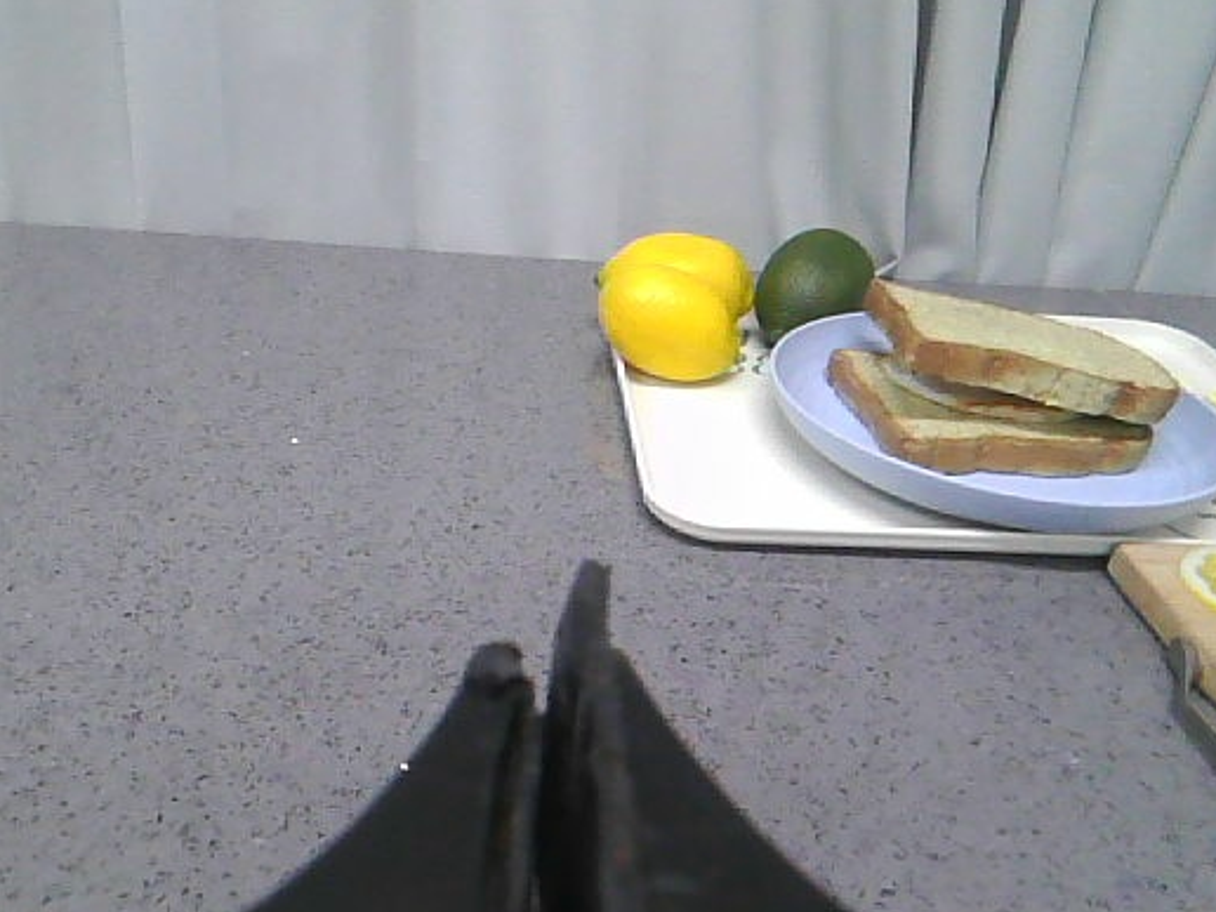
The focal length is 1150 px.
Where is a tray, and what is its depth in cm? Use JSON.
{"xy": [715, 463], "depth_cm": 57.3}
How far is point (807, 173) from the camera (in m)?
0.795
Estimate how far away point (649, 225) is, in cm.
80.7
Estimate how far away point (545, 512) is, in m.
0.521
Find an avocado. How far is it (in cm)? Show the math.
Position in the image: (811, 279)
Opposite edges: (754, 302), (869, 255)
Size in pixels = sqrt((869 - 754)^2 + (302 - 255)^2) = 124 px
Actual size: about 7.2 cm
Depth = focal length * actual size / size in pixels = 1150 * 7.2 / 124 = 66.8 cm
